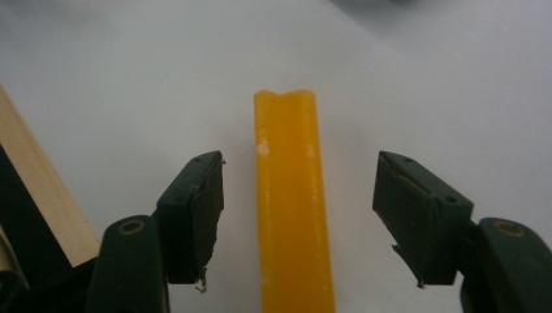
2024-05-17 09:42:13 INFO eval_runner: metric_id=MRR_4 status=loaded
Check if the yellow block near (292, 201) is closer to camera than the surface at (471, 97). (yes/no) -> Yes
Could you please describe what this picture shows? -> A yellow-orange block with a notched end rests on a pale surface between two dark gripper fingers, with a light strip and a black strip at the left edge.
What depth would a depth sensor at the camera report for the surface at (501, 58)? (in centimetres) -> 20.3
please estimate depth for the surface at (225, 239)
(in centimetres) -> 17.9
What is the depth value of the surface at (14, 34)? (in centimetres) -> 22.2
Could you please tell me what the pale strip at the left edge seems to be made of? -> It looks like wood
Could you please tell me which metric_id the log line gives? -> The metric_id in the log line is MRR_4.
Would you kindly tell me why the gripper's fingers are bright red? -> They're actually dark grey or black
